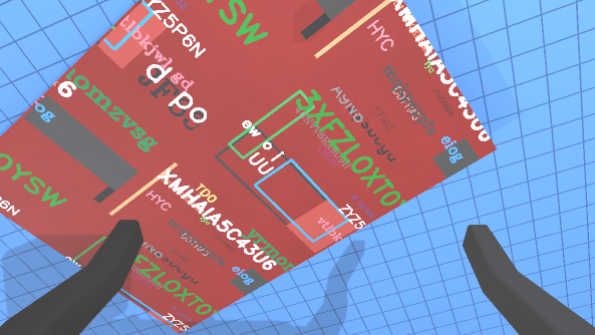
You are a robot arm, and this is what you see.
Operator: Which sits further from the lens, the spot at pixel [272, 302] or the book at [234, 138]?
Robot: The spot at pixel [272, 302].
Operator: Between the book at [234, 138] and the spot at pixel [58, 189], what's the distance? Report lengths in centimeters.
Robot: ~8 cm.
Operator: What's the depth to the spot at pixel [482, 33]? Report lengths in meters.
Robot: ~0.16 m.
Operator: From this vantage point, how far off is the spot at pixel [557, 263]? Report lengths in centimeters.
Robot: ~22 cm.
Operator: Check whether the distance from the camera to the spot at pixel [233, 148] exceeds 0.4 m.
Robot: No.
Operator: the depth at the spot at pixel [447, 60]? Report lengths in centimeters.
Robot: ~16 cm.
